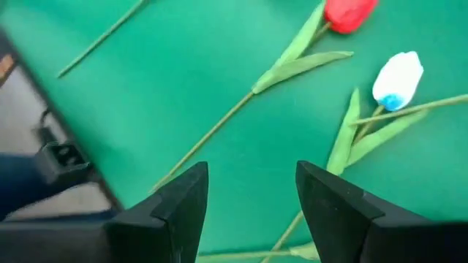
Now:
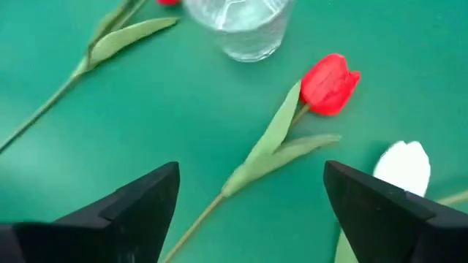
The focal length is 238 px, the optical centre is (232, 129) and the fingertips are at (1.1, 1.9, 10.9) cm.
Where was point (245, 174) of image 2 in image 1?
[272, 76]
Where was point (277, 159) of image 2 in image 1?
[299, 65]
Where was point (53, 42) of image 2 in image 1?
out of view
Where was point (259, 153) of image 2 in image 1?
[285, 58]
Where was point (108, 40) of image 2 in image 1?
out of view
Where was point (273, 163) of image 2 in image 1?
[296, 69]
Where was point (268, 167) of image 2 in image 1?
[292, 72]
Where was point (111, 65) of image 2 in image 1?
out of view
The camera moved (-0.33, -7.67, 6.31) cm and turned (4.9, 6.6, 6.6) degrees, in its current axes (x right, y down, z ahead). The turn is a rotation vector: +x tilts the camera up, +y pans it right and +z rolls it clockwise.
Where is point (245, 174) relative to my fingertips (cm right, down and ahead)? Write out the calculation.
In image 1: (272, 76)
Lens distortion: small
Without the rotation = (272, 76) rotated by (-4.9, -6.6, -6.6) degrees = (239, 95)
Disparity in y = 95 - 174 = -79 px
Pixels from centre = 95 - 129 = -34 px
Depth = (focal length · move down - pixels from centre · move ahead) / disparity = (238 · (-7.67) - (-34) · 6.31) / (-79) = (-1825.46 - (-214.54)) / (-79) = -1610.92 / (-79) = 20.4 cm
Right of the camera = (x - centre x) · depth / focal length = (245 - 232) · 20.4 / 238 = 1.1 cm
Down from the camera = (y - centre y) · depth / focal length = (174 - 129) · 20.4 / 238 = 3.9 cm
Offset = (right, down, depth) - fingertips = (1.1, 3.9, 20.4) - (1.1, 1.9, 10.9) = (0.0, 2.0, 9.5) cm
If I closed now, would that point be between the fingertips? no
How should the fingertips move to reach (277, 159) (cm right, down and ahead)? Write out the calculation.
In image 1: (299, 65)
Lens distortion: small
Without the rotation = (299, 65) rotated by (-4.9, -6.6, -6.6) degrees = (263, 82)
Disparity in y = 82 - 159 = -77 px
Pixels from centre = 82 - 129 = -47 px
Depth = (focal length · move down - pixels from centre · move ahead) / disparity = (238 · (-7.67) - (-47) · 6.31) / (-77) = (-1825.46 - (-296.57)) / (-77) = -1528.89 / (-77) = 19.9 cm
Right of the camera = (x - centre x) · depth / focal length = (277 - 232) · 19.9 / 238 = 3.8 cm
Down from the camera = (y - centre y) · depth / focal length = (159 - 129) · 19.9 / 238 = 2.5 cm
Offset = (right, down, depth) - fingertips = (3.8, 2.5, 19.9) - (1.1, 1.9, 10.9) = (2.7, 0.6, 9.0) cm
If I closed now, would that point be between the fingertips? no
